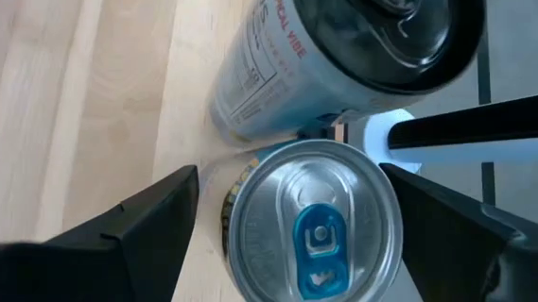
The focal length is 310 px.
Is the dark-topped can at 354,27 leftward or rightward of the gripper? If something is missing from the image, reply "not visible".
right
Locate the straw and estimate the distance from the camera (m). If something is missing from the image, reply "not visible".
not visible
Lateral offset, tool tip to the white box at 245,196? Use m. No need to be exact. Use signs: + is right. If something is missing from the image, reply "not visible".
not visible
